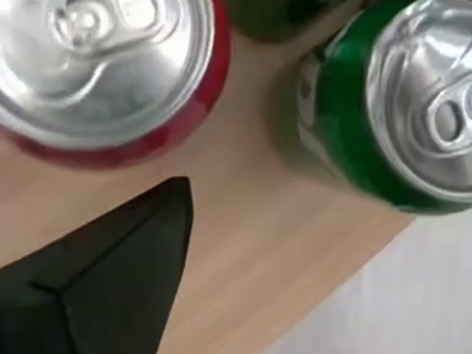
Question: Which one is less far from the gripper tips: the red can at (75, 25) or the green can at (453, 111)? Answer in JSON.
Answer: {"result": "green can"}

